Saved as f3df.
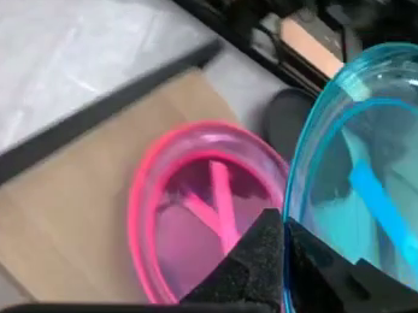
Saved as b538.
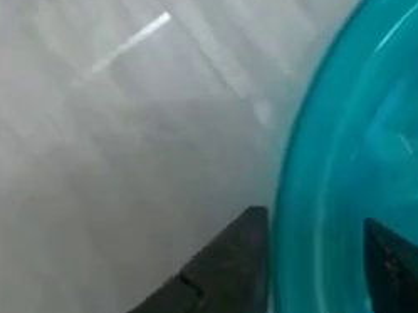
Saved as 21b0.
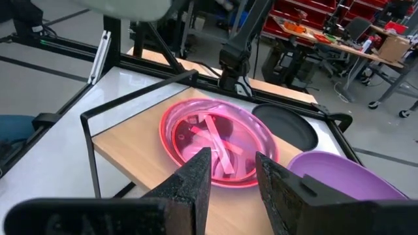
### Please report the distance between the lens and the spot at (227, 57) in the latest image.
Around 24.4 inches

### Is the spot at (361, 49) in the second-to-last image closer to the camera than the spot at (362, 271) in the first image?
No

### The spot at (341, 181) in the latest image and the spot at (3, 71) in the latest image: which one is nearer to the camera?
The spot at (341, 181) in the latest image

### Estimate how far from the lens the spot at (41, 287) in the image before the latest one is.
Around 4.3 inches

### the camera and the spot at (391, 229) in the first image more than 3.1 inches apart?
Yes

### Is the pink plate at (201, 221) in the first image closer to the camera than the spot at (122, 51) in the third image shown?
Yes

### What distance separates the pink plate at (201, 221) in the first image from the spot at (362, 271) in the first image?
Around 7.0 inches

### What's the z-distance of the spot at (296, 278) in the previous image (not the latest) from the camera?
Around 4.3 inches

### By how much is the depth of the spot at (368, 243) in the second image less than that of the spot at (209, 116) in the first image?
7.4 inches

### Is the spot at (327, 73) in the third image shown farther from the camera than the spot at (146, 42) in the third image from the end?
Yes

